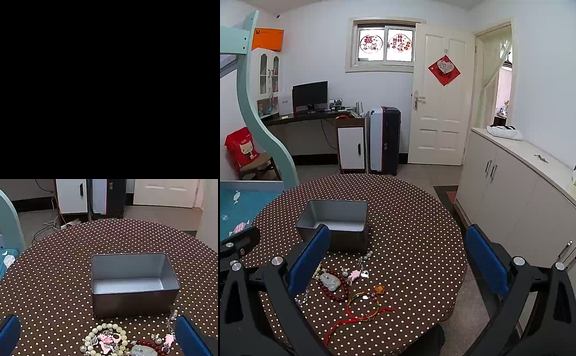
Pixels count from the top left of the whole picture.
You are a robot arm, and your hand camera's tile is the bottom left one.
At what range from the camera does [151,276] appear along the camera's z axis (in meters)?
0.390

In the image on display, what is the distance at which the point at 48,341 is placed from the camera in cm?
28.5

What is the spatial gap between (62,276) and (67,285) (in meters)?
0.027

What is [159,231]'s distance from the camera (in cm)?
53.1

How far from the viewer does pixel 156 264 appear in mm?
372

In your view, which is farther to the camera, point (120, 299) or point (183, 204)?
point (183, 204)

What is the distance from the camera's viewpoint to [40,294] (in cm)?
35.8

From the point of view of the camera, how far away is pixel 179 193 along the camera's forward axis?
219.2cm

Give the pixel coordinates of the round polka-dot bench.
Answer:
(47,286)

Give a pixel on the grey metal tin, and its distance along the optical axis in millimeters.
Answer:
[134, 284], 377 millimeters

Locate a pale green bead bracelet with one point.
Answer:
[104,343]

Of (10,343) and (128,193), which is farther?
(128,193)

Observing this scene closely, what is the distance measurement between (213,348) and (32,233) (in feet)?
6.359

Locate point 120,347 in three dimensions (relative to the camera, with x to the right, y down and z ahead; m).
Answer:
(0.018, 0.122, 0.279)

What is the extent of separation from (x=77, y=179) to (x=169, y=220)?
110.6cm

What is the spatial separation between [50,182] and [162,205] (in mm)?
1404

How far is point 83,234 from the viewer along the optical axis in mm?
512

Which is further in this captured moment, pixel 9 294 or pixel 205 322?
pixel 9 294

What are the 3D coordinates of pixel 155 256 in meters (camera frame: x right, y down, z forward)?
(0.089, -0.021, 0.358)

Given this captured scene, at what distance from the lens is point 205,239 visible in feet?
4.485
